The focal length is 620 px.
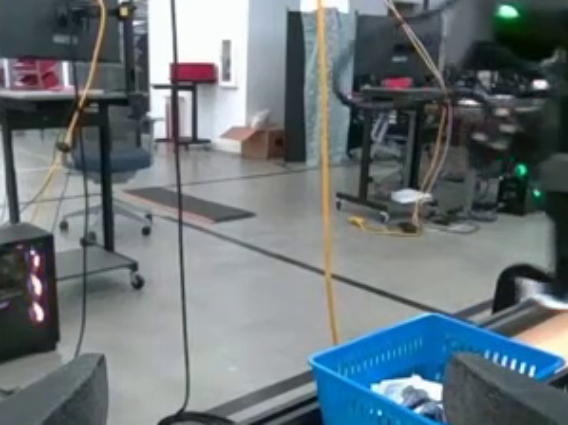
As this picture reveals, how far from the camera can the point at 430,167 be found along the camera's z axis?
3.39 meters

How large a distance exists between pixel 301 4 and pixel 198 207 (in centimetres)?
233.3

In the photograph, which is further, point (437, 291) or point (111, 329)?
point (437, 291)

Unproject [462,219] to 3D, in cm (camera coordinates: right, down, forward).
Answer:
(95.8, 4.5, 347.3)

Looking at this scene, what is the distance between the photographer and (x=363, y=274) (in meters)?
2.62

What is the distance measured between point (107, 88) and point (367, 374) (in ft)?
6.73

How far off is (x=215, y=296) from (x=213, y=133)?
3.08m

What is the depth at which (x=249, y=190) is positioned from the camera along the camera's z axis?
4.18m

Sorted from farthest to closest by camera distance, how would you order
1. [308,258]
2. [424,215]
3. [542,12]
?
1. [424,215]
2. [308,258]
3. [542,12]

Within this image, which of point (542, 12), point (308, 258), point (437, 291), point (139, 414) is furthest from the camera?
point (308, 258)

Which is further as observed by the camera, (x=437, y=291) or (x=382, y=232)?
(x=382, y=232)

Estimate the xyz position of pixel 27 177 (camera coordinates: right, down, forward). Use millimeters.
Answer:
(-1445, -200, 3354)

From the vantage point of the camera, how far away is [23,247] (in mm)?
1837

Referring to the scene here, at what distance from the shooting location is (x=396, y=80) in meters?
3.60

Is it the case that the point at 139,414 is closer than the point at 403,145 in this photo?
Yes

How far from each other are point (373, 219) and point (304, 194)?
29.24 inches

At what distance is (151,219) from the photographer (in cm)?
322.8

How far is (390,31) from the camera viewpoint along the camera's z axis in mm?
3583

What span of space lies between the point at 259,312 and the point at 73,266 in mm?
815

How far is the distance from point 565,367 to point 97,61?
2.11 meters

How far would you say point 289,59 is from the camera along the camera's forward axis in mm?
4851

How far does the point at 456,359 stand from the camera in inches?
4.09

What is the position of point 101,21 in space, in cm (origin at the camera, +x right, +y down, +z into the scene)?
(-64.1, -66.6, 215.3)
